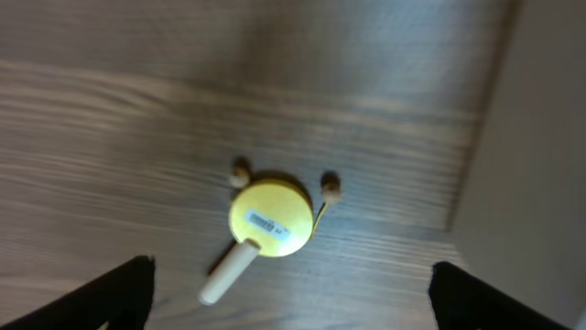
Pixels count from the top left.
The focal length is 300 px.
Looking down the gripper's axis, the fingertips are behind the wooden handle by 7 cm.
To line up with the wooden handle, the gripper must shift left.
